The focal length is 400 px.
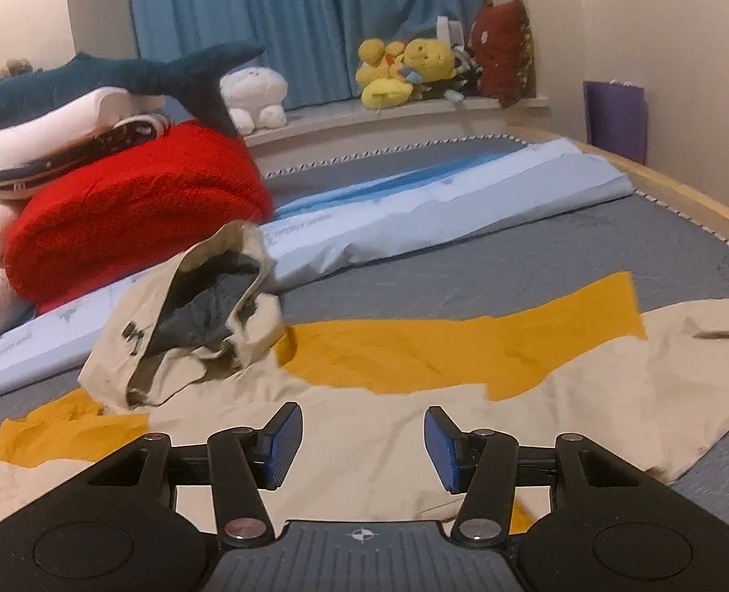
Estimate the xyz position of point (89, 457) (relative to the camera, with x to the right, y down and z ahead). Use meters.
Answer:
(-0.317, 0.182, 0.351)

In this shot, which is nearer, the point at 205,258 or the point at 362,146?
the point at 205,258

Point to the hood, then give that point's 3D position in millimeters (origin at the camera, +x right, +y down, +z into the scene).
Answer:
(192, 326), at (-233, 39, 507)

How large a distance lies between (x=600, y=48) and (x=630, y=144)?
356 millimetres

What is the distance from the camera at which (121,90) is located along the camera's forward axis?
2.255 feet

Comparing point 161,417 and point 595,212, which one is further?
point 595,212

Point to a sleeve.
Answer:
(713, 355)

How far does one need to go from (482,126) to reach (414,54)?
36.1cm

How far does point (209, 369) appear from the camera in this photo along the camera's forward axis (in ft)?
1.503

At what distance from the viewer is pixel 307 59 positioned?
159.0cm

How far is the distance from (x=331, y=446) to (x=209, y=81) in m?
0.809

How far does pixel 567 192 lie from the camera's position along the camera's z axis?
2.304 ft

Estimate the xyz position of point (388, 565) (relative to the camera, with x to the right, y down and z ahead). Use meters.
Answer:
(0.004, 0.038, 0.047)

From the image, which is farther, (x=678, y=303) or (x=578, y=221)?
(x=578, y=221)

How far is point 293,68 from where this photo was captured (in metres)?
1.593

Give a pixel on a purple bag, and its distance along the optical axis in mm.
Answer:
[613, 118], 965 mm

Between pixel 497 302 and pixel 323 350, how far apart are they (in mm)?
223

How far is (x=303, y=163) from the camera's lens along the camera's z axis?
3.993ft

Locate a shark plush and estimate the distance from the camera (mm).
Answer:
(101, 79), 681 mm

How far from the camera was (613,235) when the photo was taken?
1.936 feet

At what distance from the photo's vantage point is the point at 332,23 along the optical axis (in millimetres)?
1523

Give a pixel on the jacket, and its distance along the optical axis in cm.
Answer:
[473, 388], 35.3 cm
